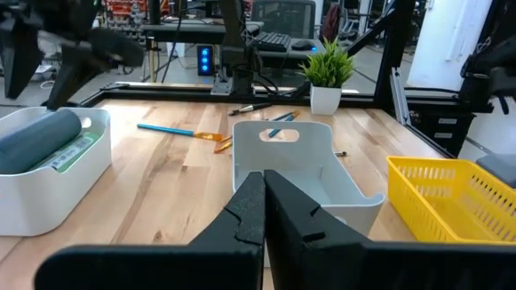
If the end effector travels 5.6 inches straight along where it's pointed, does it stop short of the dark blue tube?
Yes.
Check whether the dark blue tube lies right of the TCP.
No.
